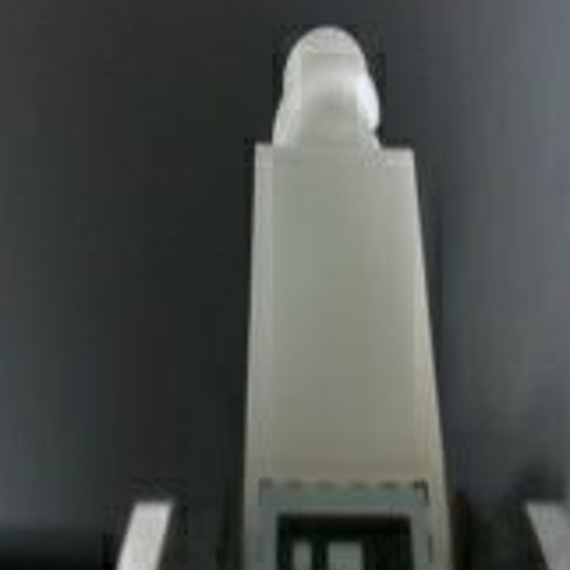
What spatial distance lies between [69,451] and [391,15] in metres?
0.272

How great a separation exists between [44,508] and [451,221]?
0.306 metres

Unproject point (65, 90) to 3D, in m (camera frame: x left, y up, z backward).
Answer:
(0.114, 0.057, -0.295)

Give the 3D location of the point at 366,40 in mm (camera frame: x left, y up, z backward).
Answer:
(-41, 70, -281)

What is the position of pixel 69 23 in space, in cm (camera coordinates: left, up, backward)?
(10.7, 7.3, -28.1)

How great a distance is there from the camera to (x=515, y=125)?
296mm

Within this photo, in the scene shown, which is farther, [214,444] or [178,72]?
[214,444]

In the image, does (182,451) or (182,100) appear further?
(182,451)

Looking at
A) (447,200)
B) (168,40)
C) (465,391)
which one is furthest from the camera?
(465,391)

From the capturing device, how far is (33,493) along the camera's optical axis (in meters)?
0.409

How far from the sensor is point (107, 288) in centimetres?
34.2

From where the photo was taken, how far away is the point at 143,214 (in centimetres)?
32.2

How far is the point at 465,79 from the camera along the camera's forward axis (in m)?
0.287

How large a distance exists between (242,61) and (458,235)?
137mm

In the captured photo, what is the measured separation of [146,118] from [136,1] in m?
0.037

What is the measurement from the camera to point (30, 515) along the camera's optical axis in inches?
16.43

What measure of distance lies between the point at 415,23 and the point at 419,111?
0.029 m

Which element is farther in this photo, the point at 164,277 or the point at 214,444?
the point at 214,444

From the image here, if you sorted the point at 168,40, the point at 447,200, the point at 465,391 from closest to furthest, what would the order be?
1. the point at 168,40
2. the point at 447,200
3. the point at 465,391

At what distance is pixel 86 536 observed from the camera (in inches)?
16.79

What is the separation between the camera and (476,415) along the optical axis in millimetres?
376

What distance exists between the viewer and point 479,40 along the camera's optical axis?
0.916 ft

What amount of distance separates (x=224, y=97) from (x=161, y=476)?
0.179 m
